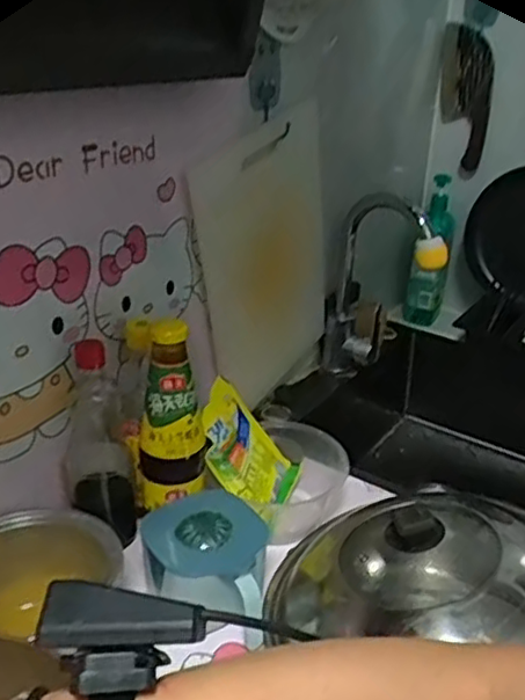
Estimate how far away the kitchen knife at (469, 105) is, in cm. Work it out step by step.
Opposite edges: (469, 25), (464, 177)
Real size across the line of sight ≈ 25.9 cm
Size in the image = √((469 - 464)² + (177 - 25)²) = 152 px
Focal length ≈ 720 px
Distance from the camera = focal length × real size / size in the image = 720 × 25.9 / 152 = 122.7 cm
